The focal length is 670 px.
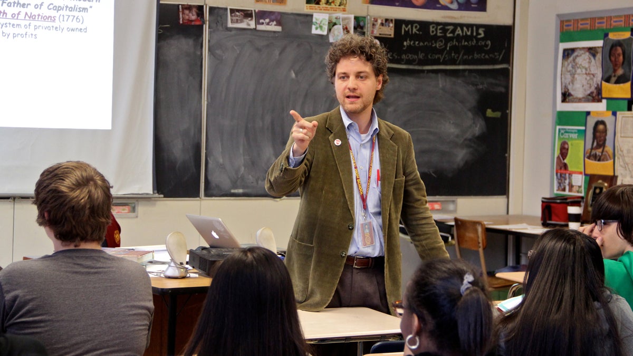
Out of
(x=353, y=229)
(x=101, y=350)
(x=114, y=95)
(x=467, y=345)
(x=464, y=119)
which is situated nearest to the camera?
(x=467, y=345)

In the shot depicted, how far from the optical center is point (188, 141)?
16.2 feet

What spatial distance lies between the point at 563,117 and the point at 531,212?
904mm

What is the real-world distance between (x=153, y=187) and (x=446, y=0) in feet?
9.58

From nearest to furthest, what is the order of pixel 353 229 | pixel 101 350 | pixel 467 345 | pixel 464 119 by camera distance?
pixel 467 345, pixel 101 350, pixel 353 229, pixel 464 119

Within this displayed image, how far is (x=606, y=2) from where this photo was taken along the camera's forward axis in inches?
213

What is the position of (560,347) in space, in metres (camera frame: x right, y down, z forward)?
(0.64, 0.44, 1.74)

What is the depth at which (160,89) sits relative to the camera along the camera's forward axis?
486 cm

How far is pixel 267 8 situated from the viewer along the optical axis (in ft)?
16.8

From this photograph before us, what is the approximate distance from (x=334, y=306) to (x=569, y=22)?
416cm

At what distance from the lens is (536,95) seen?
235 inches

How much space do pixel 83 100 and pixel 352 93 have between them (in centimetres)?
273

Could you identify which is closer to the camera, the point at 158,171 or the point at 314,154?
the point at 314,154

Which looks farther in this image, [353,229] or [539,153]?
[539,153]

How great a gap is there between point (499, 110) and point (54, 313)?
196 inches

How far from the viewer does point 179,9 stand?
4.84 meters

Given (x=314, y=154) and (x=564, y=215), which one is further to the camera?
(x=564, y=215)

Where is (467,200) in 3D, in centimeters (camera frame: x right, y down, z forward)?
(133, 20, 588)

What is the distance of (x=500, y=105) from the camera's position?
19.6 feet

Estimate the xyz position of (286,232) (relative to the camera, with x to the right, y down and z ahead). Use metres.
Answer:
(-0.24, 0.43, 5.30)

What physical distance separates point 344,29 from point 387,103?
707 millimetres

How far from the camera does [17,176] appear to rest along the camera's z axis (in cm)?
450

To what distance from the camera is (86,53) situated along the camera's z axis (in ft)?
15.1
